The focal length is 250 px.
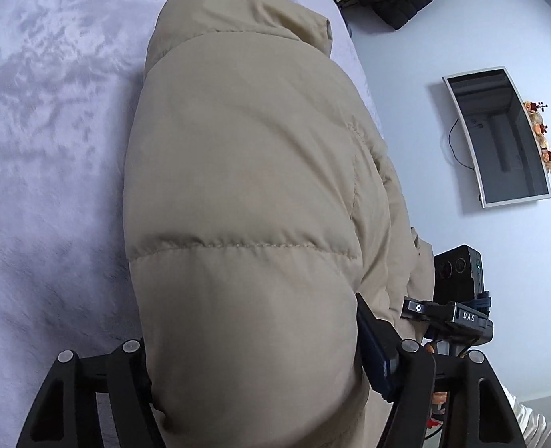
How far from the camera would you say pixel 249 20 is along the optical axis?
97mm

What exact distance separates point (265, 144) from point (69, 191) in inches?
5.52

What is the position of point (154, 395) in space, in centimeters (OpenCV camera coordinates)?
(-4.1, 5.7, 6.1)

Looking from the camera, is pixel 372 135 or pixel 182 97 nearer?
pixel 182 97

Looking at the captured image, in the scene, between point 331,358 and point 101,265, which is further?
point 101,265

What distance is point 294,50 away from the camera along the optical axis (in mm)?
100

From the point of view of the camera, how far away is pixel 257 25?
0.325 ft

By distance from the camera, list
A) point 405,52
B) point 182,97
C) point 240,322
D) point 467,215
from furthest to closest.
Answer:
1. point 405,52
2. point 467,215
3. point 182,97
4. point 240,322

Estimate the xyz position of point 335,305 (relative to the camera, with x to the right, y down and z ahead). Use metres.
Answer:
(0.020, 0.027, 0.076)

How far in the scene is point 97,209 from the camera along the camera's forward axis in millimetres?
136

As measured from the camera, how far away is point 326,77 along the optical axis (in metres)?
0.104

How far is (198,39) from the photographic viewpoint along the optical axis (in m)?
0.092

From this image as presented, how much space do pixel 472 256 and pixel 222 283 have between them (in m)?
0.267

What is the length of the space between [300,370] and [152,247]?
0.194 ft

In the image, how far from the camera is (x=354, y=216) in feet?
0.299

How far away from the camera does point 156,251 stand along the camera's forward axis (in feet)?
0.231

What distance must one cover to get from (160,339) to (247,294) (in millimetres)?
32

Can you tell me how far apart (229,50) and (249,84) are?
0.025m

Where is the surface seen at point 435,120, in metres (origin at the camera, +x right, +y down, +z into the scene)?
(0.880, -0.577, 1.067)

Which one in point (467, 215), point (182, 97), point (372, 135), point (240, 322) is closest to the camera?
point (240, 322)

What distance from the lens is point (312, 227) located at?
0.249ft

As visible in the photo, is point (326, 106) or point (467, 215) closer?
point (326, 106)

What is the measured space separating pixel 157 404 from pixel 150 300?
38 mm
